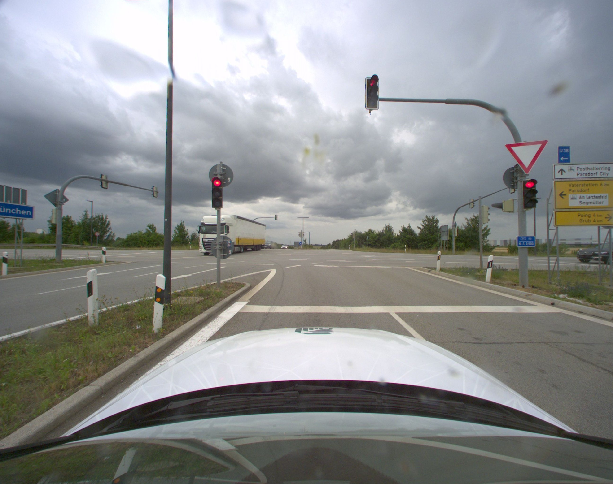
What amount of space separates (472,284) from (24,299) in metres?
13.3

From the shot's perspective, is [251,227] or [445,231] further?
[445,231]

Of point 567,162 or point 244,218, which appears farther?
point 244,218

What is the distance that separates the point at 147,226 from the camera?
40404 mm

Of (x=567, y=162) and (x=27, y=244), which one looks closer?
(x=567, y=162)

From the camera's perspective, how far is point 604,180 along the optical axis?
27.4ft

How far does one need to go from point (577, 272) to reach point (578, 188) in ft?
18.4

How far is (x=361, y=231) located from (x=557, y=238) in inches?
1722

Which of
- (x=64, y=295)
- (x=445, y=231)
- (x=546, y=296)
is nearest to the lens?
(x=546, y=296)

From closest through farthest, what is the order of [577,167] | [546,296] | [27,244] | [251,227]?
[546,296], [577,167], [251,227], [27,244]

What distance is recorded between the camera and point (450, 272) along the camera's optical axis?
1128cm

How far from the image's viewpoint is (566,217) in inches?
333

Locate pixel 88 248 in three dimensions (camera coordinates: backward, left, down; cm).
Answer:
(-3266, 3163, 108)

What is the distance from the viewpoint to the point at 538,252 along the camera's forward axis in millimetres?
32316

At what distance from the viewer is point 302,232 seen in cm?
4410

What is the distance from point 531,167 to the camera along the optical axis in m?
7.28

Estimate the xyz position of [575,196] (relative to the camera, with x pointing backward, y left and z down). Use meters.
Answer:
(-8.45, -9.74, -1.60)

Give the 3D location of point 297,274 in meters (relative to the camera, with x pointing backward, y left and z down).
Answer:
(-10.20, 0.58, 1.51)

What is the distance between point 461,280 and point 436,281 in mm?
1116

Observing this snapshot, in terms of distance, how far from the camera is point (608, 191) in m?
8.35

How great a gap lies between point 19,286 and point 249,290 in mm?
8186

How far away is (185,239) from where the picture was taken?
43452mm

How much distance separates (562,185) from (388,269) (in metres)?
7.38
